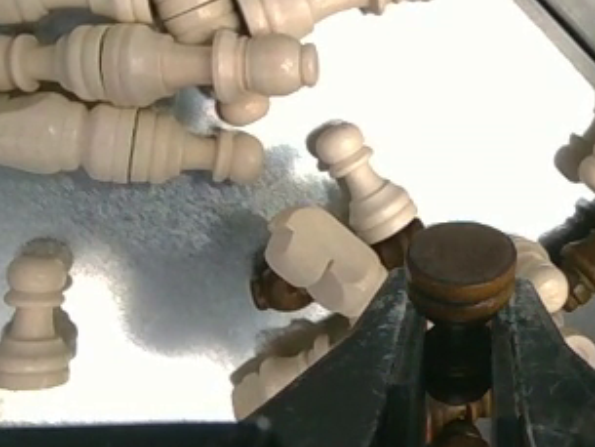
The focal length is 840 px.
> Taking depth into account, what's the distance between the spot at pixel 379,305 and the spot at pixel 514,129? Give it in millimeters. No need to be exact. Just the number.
103
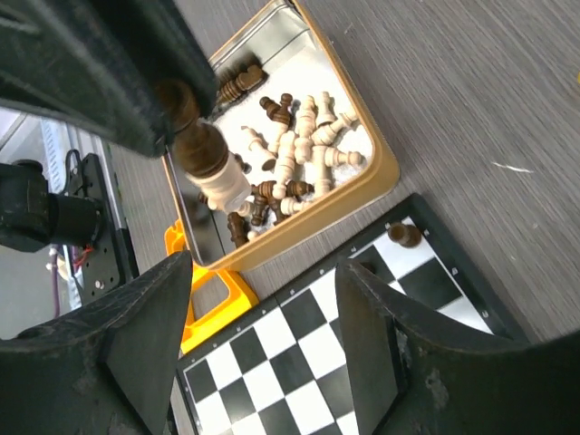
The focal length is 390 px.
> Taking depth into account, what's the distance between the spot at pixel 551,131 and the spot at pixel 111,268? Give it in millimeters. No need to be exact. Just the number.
453
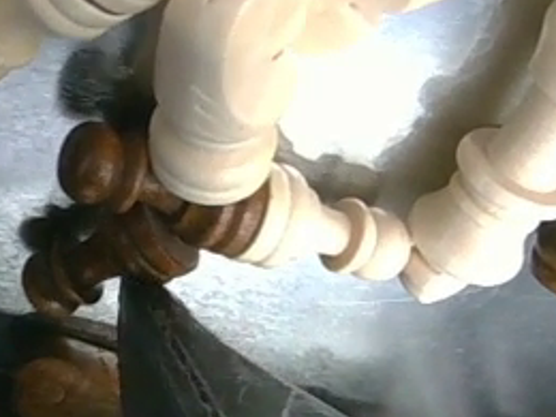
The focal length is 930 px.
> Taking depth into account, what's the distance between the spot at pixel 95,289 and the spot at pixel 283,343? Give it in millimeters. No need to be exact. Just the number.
44
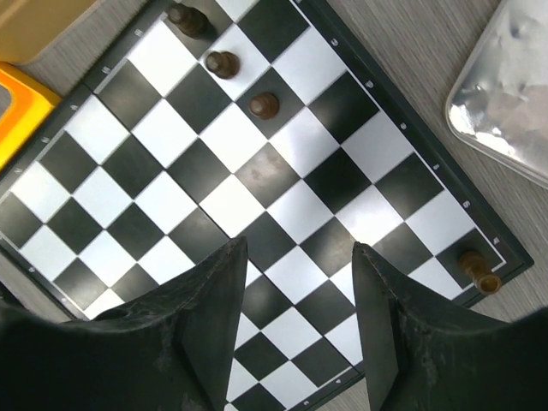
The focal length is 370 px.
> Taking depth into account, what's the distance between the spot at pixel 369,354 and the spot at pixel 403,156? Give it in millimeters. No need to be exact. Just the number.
148
